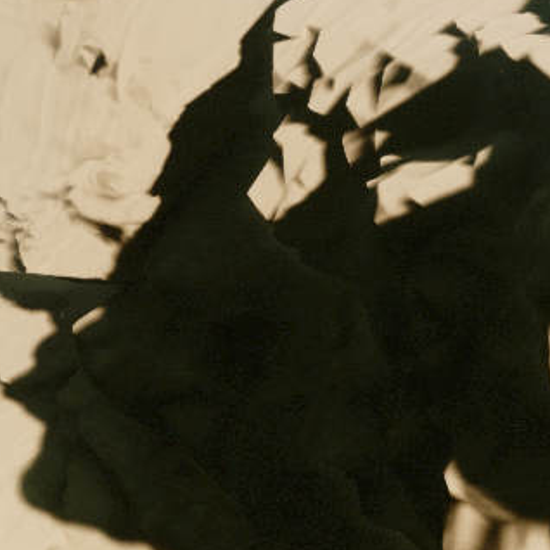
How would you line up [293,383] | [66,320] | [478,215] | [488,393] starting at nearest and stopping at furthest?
[488,393], [478,215], [293,383], [66,320]

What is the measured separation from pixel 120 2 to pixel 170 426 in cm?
1441

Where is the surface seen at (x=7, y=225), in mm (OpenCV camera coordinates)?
(-12011, -2187, 23597)

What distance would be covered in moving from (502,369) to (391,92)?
6.62m

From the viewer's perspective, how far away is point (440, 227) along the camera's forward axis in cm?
848

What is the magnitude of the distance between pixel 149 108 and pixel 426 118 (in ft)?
37.7

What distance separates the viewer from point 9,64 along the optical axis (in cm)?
2106

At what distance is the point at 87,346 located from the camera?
2059 cm

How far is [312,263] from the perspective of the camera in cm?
1214

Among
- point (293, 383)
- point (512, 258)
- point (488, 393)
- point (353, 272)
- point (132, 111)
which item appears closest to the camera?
point (512, 258)

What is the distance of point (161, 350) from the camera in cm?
1983

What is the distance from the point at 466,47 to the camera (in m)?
11.5

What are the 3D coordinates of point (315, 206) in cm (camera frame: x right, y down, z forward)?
(81, -148, 1258)

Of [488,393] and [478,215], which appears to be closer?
[488,393]

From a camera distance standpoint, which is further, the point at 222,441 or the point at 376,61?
the point at 222,441

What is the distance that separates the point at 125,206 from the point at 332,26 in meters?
10.1

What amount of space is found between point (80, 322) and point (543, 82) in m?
17.9

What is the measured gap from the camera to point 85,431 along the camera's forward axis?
2296 centimetres

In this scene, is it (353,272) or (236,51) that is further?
(236,51)

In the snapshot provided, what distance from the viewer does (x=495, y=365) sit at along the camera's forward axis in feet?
24.6

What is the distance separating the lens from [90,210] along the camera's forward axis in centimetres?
2122

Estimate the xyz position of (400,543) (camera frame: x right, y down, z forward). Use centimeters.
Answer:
(323, 714, 1474)

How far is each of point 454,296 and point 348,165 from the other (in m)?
5.62
